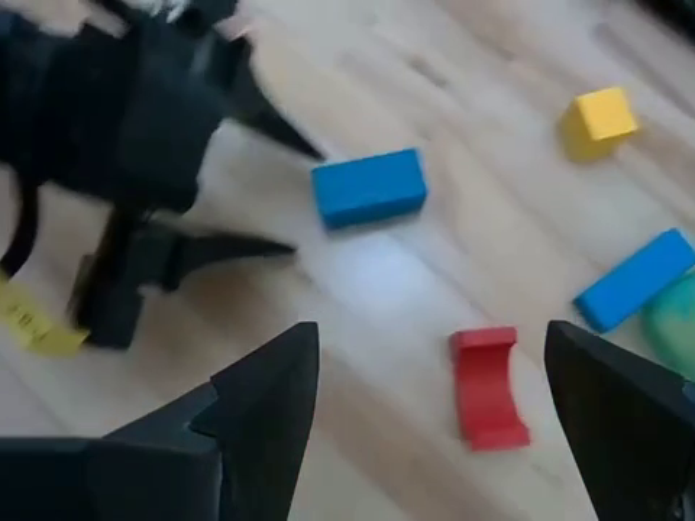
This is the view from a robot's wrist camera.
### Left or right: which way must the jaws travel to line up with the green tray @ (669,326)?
Right.

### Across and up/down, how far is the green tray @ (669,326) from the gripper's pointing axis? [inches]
Right: 5.7 inches; down: 2.7 inches.

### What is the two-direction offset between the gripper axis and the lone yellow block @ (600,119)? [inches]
Right: 4.5 inches; up: 1.5 inches.

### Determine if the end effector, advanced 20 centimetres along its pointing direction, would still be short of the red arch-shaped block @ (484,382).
No.

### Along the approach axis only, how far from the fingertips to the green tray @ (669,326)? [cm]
13.2 centimetres.

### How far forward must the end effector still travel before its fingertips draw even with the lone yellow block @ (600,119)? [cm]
19.1 centimetres.

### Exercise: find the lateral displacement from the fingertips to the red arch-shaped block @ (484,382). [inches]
Right: 1.7 inches.

